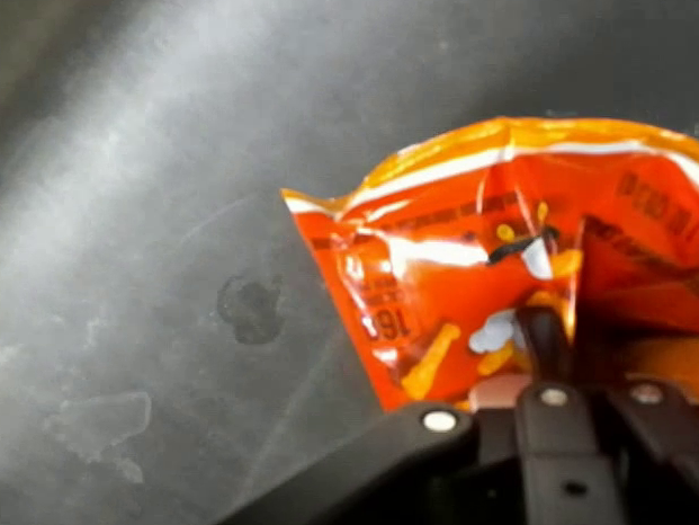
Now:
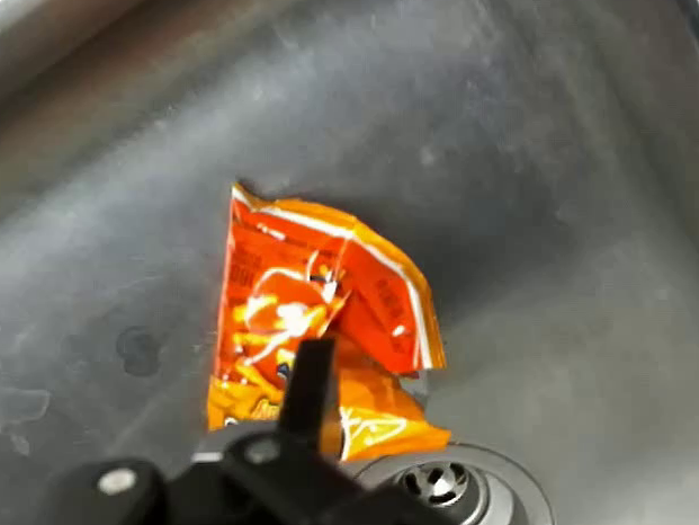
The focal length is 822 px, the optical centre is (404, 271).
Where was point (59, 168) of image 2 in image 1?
[79, 68]
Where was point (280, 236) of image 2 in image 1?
moved
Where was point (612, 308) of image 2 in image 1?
out of view
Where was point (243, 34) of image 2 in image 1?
out of view
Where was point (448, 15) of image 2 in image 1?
out of view
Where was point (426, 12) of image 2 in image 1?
out of view
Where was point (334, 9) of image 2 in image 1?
out of view
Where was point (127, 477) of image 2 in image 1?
on the gripper
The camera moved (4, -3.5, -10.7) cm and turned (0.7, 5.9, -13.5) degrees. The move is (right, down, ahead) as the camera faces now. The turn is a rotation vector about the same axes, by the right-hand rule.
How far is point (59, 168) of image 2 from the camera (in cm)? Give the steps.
Match in image 1: (79, 68)
Lens distortion: small
Without the rotation = (79, 68) rotated by (-0.7, -5.9, 13.5) degrees = (38, -13)
Parallax in y = -13 - 168 = -181 px
Pixels from centre = -13 - 271 = -284 px
Depth = (focal length * move down - pixels from centre * move ahead) / parallax = (822 * (-3.5) - (-284) * (-10.7)) / (-181) = (-2877 - 3038.8) / (-181) = -5915.8 / (-181) = 32.7 cm
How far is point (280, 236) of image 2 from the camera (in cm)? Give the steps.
Match in image 1: it moved, so can't triangulate
Depth by eye: about 32.4 cm
